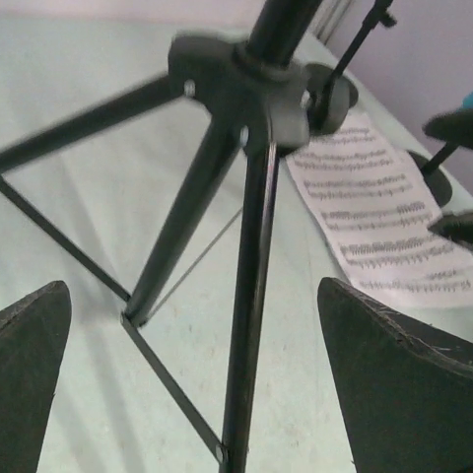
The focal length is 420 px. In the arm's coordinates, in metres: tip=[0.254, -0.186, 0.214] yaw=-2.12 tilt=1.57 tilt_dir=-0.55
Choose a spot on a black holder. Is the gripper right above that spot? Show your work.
Black holder: at (243, 78)
Where the gripper would land: (101, 437)
Error right in the picture ≈ 0.004 m
Error up in the picture ≈ 0.067 m
Picture right, in the arm's axes = (cos(yaw), sin(yaw)) = (cos(-2.12), sin(-2.12)) = (-0.522, -0.853)
Picture up, in the arm's axes = (-sin(yaw), cos(yaw)) = (0.853, -0.522)
Move = error right × picture right + error up × picture up = 0.004 × (-0.522, -0.853) + 0.067 × (0.853, -0.522) = (0.055, -0.038) m
New position = tip + move = (0.254, -0.186) + (0.055, -0.038) = (0.309, -0.224) m
Distance to move = √(0.055² + (-0.038)²) = 0.067 m
Lined up (within 0.02 m)? 0.067 ≥ 0.02, so no
